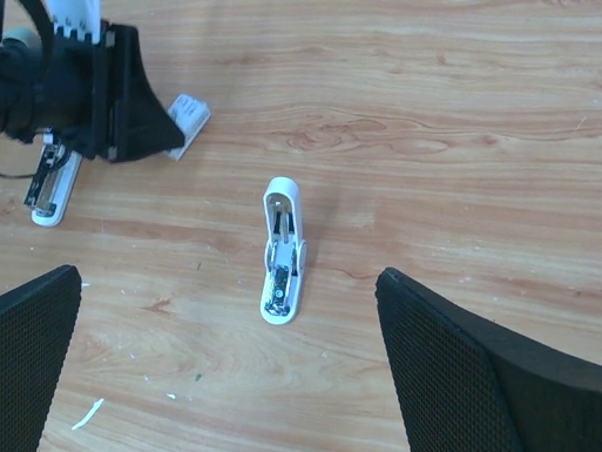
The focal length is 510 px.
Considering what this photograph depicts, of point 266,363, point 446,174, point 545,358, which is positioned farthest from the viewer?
point 446,174

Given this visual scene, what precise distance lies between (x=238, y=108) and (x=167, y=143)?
3.07 inches

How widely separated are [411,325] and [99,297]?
1.175 feet

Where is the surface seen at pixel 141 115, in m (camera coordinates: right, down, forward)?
(-0.124, -0.085, 0.378)

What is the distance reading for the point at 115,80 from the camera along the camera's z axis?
343mm

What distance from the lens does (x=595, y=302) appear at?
363mm

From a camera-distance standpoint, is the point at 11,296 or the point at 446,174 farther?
the point at 446,174

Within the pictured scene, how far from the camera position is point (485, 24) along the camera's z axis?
1.455 ft

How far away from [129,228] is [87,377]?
0.422 ft

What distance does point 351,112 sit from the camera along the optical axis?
0.437 metres

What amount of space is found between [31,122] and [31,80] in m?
0.028

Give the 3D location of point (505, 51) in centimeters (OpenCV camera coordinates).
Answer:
(16.8, -14.5, 43.3)

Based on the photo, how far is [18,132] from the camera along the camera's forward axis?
318 mm

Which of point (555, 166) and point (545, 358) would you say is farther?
point (555, 166)

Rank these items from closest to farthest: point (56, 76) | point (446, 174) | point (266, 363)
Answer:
point (56, 76) → point (266, 363) → point (446, 174)

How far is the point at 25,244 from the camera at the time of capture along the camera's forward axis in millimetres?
445

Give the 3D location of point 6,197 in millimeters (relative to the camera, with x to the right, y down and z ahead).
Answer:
(-289, -27, 465)

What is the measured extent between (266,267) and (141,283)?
4.43 inches

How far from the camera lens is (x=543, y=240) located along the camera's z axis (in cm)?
38.1

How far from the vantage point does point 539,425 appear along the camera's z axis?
0.072 metres

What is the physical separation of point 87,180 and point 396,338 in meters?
0.400

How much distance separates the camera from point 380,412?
0.360 meters

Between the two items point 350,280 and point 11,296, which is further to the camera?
point 350,280
